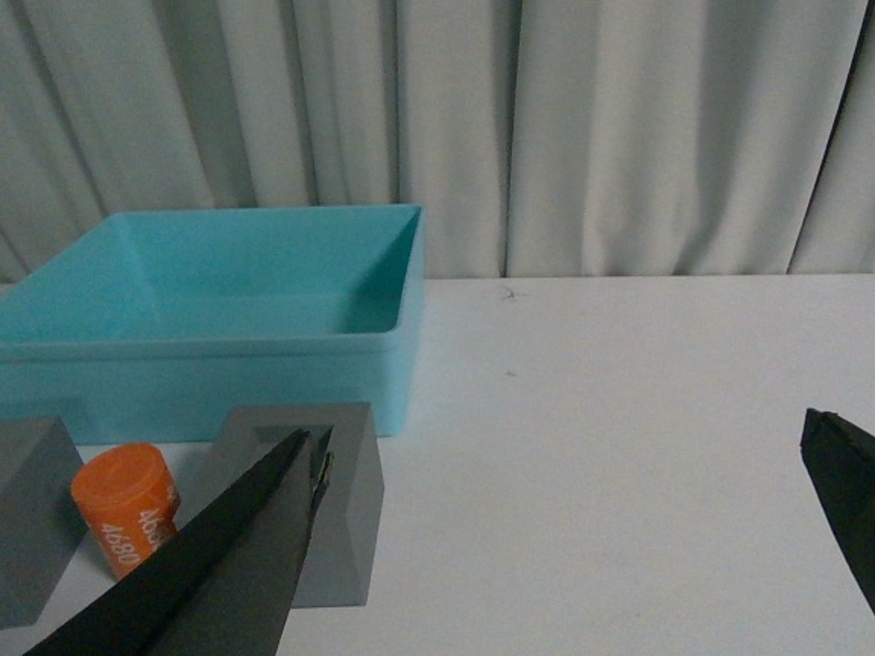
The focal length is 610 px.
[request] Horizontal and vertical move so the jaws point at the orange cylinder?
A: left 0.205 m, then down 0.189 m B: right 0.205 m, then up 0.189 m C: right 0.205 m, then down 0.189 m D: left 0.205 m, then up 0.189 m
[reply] A: left 0.205 m, then down 0.189 m
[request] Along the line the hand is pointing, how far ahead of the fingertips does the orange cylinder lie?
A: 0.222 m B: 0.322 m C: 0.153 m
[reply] C: 0.153 m
